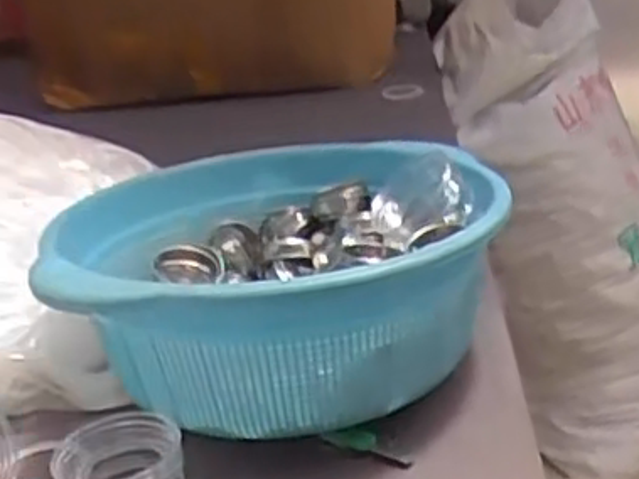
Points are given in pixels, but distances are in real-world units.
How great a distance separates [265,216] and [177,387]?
0.220m

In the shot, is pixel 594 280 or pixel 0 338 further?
pixel 594 280

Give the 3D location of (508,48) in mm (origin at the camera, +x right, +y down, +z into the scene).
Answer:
(288, -293, 1426)

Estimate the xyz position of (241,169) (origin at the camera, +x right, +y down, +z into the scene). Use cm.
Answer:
(-5.8, -5.3, 73.7)

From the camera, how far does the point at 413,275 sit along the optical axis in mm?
499

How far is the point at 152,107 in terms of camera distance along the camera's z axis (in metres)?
1.422

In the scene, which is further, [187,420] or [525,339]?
[525,339]

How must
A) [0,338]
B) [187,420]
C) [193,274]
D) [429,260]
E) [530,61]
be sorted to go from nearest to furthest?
1. [429,260]
2. [187,420]
3. [0,338]
4. [193,274]
5. [530,61]

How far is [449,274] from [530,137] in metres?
0.932

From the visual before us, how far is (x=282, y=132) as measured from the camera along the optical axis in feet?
4.964

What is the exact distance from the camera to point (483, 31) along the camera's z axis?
1.407 meters

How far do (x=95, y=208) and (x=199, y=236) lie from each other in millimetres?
91

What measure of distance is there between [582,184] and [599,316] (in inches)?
8.72

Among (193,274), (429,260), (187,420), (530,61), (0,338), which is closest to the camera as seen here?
(429,260)

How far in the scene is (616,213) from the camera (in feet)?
4.827

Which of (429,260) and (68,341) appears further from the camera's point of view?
(68,341)

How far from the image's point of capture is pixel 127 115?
143.1 centimetres

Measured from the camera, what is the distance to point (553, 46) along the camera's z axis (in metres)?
1.454

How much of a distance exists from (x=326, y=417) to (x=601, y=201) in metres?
1.027

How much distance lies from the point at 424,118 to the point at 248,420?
936mm

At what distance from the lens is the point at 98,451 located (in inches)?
22.34

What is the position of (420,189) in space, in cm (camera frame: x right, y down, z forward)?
(7.3, -3.6, 67.5)

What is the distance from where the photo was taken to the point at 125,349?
0.550 metres
